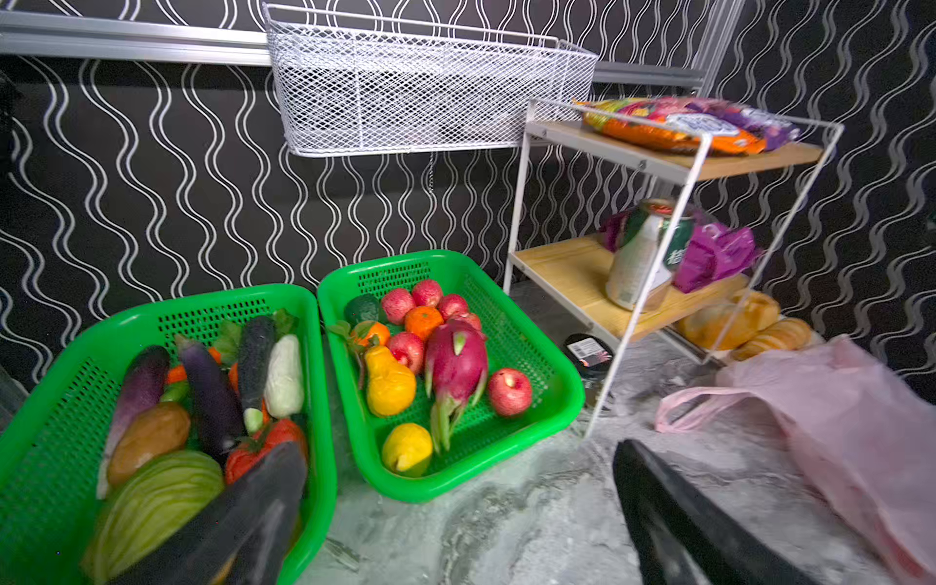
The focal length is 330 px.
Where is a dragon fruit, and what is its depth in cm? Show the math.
Position in the image: (456, 354)
Opposite edges: (425, 387), (483, 387)
Apparent span = 483 - 425 = 58 px
Actual span: about 7.3 cm
Depth = focal length * actual span / apparent span = 330 * 7.3 / 58 = 41.5 cm
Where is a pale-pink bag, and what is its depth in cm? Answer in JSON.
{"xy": [836, 379], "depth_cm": 45.7}
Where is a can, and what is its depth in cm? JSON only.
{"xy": [645, 226], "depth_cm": 34.4}
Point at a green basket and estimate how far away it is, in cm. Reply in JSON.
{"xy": [479, 435], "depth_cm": 42.0}
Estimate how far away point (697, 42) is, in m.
0.688
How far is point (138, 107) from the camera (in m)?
0.357
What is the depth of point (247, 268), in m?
0.484
